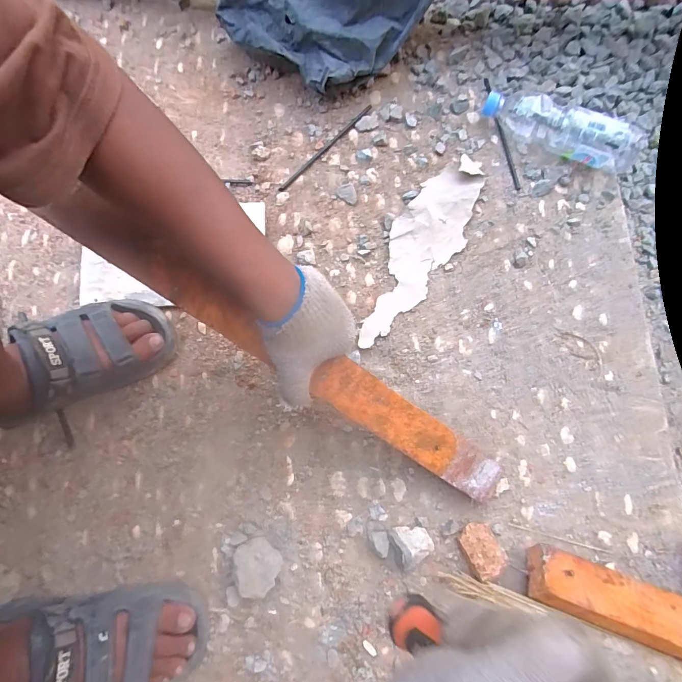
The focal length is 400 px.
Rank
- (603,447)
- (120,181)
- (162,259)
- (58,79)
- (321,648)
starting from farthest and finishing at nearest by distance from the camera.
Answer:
1. (603,447)
2. (321,648)
3. (162,259)
4. (120,181)
5. (58,79)

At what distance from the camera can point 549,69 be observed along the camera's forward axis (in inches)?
25.96

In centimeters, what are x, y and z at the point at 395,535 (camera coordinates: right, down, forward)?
(6.9, 24.6, 50.7)

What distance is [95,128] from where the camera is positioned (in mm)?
254

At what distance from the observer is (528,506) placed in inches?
20.88

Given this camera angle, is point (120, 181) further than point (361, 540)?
No

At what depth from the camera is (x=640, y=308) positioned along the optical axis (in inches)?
23.53

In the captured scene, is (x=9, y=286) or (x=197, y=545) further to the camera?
(x=9, y=286)

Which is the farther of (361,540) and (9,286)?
(9,286)

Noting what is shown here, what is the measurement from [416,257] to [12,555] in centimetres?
65.9

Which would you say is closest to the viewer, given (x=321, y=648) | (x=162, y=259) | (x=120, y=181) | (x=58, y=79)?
(x=58, y=79)

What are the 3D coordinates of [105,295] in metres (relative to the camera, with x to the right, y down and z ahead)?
(-0.336, -0.064, 0.571)

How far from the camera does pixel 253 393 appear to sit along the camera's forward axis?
562mm

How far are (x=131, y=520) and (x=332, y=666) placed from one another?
306 mm

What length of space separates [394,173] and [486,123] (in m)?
0.181

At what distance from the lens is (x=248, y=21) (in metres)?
0.597

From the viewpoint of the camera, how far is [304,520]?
518mm

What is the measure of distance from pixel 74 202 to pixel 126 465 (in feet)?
1.095

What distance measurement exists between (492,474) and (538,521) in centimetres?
9.8

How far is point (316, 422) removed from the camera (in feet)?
1.803

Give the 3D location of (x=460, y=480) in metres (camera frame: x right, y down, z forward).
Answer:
(0.147, 0.173, 0.495)

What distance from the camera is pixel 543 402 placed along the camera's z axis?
0.558 metres

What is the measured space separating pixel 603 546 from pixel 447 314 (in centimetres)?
36.3
